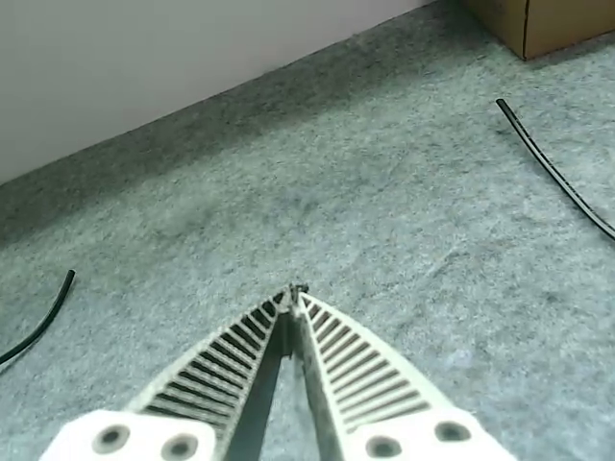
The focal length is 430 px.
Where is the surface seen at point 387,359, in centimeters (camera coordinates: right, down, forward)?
(1.8, 2.9, 9.6)

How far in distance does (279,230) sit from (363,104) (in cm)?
13.7

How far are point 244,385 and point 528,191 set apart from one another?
0.22m

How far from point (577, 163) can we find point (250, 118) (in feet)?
0.84

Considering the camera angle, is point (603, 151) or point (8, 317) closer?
point (603, 151)

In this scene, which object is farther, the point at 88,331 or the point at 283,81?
the point at 283,81

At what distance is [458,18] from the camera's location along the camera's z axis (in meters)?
0.40

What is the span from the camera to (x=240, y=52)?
1.378ft

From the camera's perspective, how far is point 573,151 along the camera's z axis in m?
0.26

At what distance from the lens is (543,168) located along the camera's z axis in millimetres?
256

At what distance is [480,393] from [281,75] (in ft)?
1.12

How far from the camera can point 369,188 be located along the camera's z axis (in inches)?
11.35

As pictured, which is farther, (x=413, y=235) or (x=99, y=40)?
(x=99, y=40)

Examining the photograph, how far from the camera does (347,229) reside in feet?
0.89

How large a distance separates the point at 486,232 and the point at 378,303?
0.07 meters

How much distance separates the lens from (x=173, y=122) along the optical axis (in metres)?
0.43

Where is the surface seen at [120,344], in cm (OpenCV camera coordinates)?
(-11.4, 7.0, 26.6)

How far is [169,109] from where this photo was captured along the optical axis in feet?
1.45

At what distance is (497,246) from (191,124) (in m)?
0.30

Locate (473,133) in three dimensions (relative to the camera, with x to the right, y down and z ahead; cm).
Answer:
(11.2, -6.6, 29.3)

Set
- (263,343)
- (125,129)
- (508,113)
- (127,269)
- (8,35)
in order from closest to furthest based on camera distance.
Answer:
(263,343)
(508,113)
(127,269)
(8,35)
(125,129)

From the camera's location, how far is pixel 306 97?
0.39 meters

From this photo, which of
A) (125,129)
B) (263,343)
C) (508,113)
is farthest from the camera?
(125,129)
